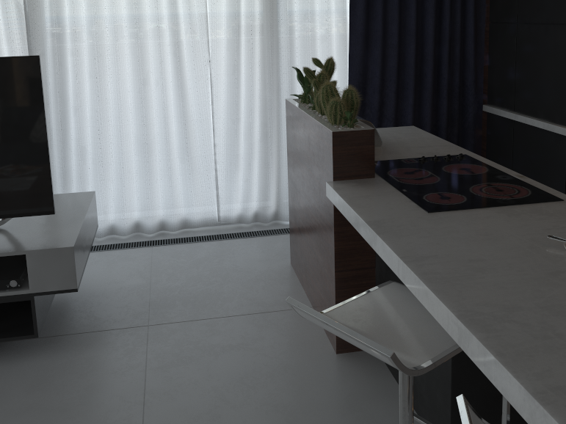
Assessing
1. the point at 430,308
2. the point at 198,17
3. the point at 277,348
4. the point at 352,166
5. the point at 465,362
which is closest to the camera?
the point at 430,308

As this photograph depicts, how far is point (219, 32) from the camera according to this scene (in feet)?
13.4

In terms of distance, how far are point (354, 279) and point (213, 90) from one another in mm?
1905

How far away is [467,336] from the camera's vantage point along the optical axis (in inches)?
56.8

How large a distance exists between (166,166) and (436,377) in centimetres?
254

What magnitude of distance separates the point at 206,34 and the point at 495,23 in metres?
1.91

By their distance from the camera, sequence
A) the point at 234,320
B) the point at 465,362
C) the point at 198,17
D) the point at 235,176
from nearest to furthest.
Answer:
the point at 465,362 → the point at 234,320 → the point at 198,17 → the point at 235,176

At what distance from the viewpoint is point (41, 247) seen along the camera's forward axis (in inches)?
108

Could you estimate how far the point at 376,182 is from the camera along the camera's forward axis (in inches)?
102

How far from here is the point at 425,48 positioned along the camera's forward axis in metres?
4.28

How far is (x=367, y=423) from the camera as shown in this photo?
94.7 inches

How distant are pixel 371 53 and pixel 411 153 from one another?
4.70 feet

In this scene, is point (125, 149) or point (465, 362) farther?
point (125, 149)

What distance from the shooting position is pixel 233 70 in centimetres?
412

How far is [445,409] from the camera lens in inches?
85.5

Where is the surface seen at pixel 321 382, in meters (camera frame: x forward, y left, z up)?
(2.66, -0.15, -0.66)

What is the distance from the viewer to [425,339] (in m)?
1.66

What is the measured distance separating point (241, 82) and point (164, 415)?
7.70 feet

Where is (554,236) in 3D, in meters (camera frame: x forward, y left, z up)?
(1.89, -0.78, -0.07)

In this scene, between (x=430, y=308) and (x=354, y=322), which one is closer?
(x=430, y=308)

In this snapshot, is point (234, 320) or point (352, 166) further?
point (234, 320)

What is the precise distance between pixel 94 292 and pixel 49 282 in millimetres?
775

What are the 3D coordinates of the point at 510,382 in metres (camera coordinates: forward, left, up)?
(1.27, -0.43, -0.32)
